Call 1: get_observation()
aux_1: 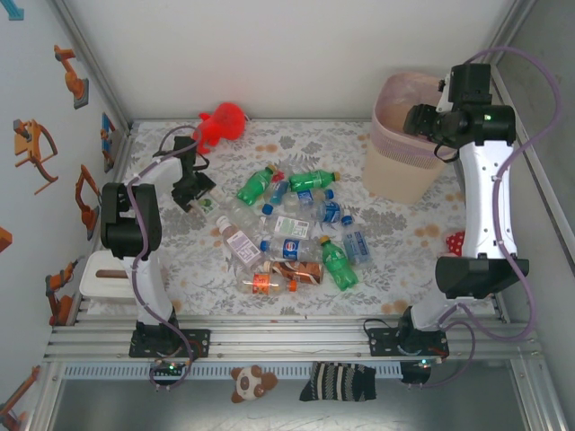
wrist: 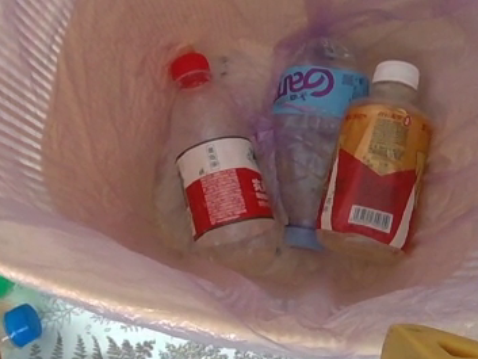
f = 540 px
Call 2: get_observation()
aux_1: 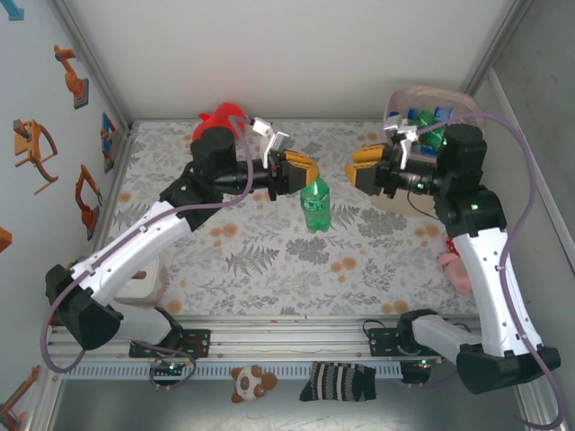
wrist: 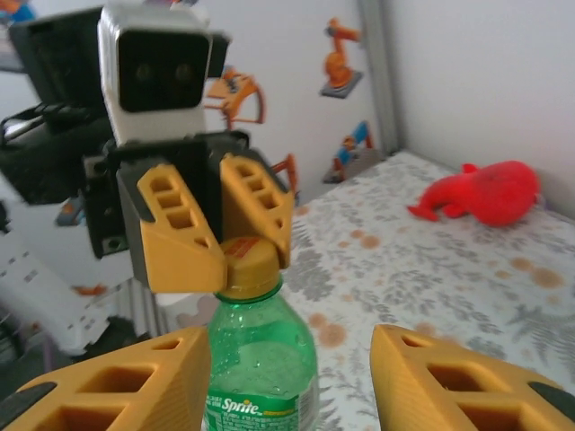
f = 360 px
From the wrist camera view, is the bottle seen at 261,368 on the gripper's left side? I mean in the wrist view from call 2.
Yes
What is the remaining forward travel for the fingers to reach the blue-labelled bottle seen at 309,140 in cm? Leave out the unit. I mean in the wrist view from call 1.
29.8
